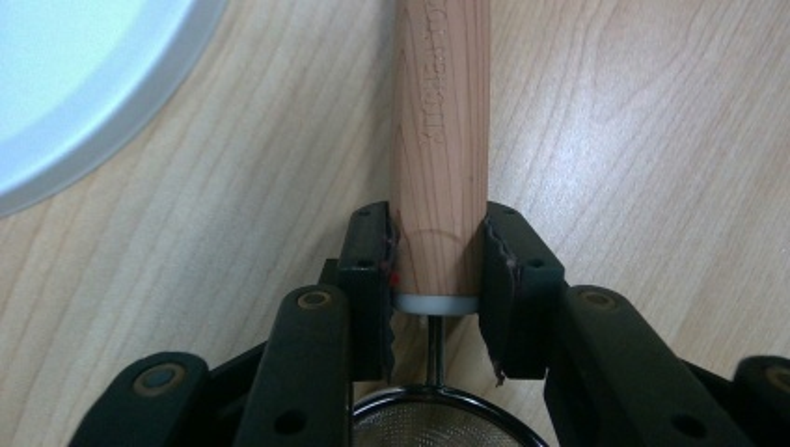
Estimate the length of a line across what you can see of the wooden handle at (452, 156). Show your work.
Actual size ≈ 2.0 cm
Edges: (393, 155), (486, 157)
Size in the image = √((486 − 393)² + (157 − 155)²) = 93 px
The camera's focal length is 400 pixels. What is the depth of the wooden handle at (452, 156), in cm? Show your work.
Depth = focal length × actual size ÷ size in the image = 400 × 2.0 ÷ 93 = 8.6 cm
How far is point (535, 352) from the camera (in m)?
0.077
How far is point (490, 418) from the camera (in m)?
0.086
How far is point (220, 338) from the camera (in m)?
0.110
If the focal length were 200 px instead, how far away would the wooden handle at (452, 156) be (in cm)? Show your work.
Depth = focal length × actual size ÷ size in the image = 200 × 2.0 ÷ 93 = 4.3 cm
